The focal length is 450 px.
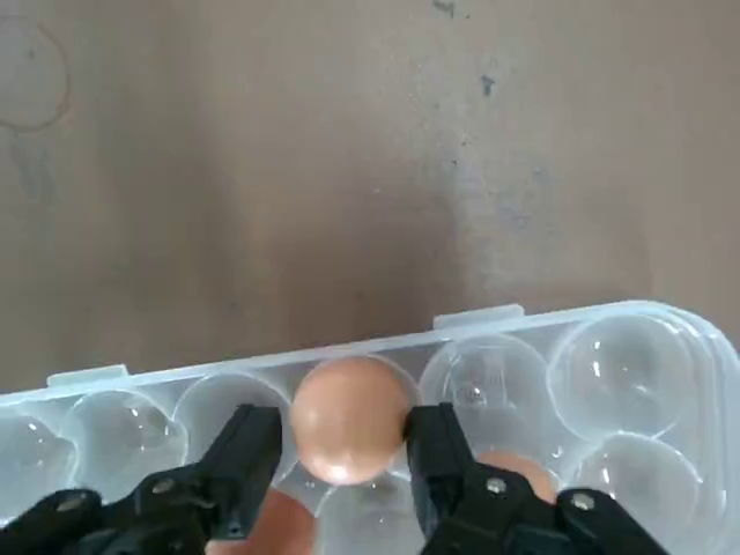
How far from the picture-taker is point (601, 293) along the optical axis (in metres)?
0.181

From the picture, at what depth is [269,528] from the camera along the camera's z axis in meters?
0.163

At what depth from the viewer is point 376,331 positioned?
0.619ft

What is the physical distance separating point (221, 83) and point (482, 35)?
103 millimetres

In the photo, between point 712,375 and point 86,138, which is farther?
point 86,138

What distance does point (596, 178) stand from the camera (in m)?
0.174

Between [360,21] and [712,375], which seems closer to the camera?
[712,375]

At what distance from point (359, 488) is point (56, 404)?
0.124 m

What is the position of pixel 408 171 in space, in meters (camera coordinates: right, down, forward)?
(0.014, -0.044, 0.177)

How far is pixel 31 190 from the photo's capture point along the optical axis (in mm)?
188

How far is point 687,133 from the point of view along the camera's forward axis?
0.555 ft

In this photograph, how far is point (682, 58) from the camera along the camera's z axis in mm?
165

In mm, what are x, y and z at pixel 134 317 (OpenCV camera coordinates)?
(-104, 15, 194)

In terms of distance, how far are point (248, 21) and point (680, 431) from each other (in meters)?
0.224

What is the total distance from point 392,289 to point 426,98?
7.6 cm

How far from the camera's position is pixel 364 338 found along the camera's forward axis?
0.189 metres

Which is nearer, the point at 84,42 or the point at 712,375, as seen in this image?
the point at 712,375

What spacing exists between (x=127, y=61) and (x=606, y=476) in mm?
255

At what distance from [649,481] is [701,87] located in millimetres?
152

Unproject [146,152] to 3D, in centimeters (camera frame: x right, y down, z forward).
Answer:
(-9.3, -5.3, 18.2)

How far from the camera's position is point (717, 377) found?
0.147 meters
